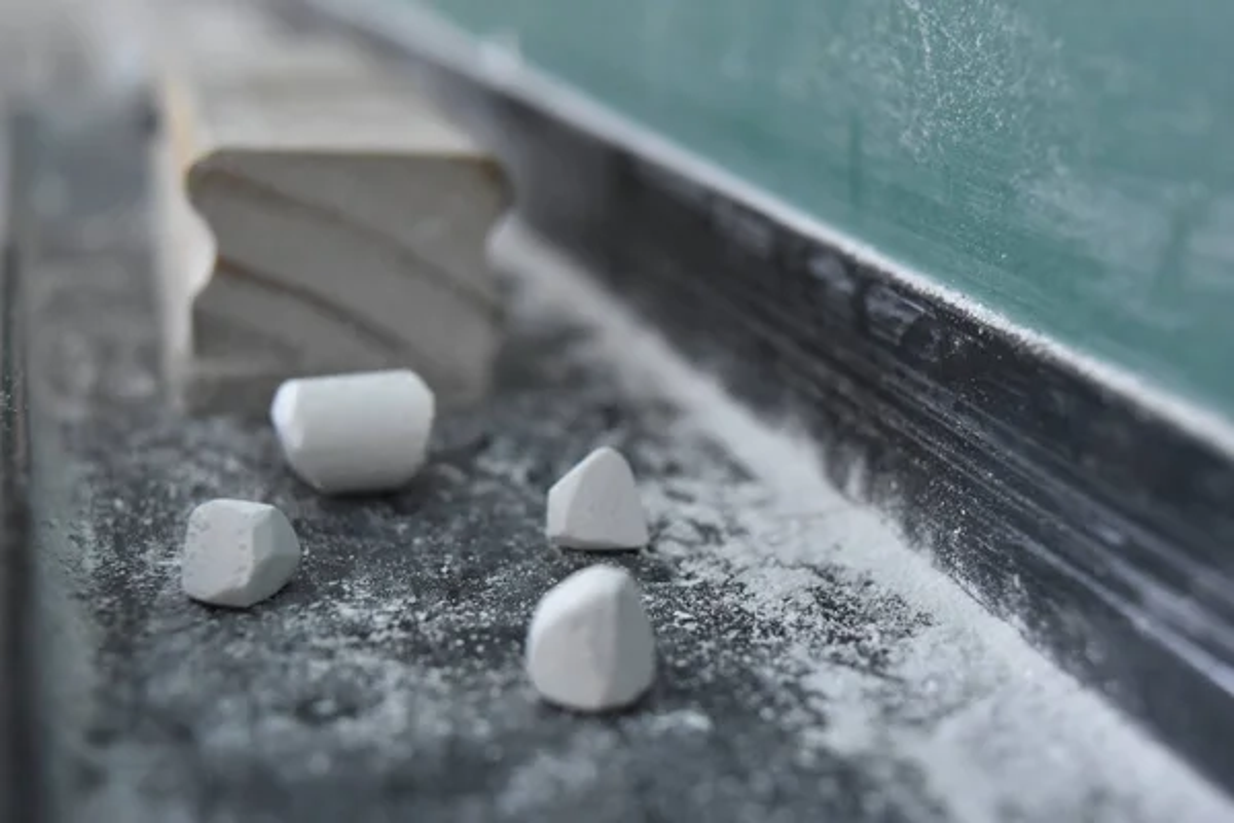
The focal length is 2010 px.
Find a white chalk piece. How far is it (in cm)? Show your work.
Position in the image: (354, 428)
Edges: (276, 431), (430, 426)
Span in pixels = √((430 − 276)² + (431 − 426)²) = 154 px
Real span ≈ 1.6 cm
Depth = focal length × real span ÷ span in pixels = 2010 × 1.6 ÷ 154 = 20.9 cm
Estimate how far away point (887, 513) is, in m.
0.208
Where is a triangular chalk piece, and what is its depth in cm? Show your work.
Position in the image: (591, 642)
Edges: (583, 710), (601, 566)
Span in pixels = √((601 − 583)² + (710 − 566)²) = 145 px
Real span ≈ 1.3 cm
Depth = focal length × real span ÷ span in pixels = 2010 × 1.3 ÷ 145 = 18.0 cm
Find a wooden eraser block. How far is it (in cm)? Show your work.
Position in the image: (319, 229)
Edges: (167, 81), (484, 389)
Span in pixels = √((484 − 167)² + (389 − 81)²) = 442 px
Real span ≈ 5.2 cm
Depth = focal length × real span ÷ span in pixels = 2010 × 5.2 ÷ 442 = 23.6 cm
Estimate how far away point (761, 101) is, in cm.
23.7
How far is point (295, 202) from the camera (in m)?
0.232
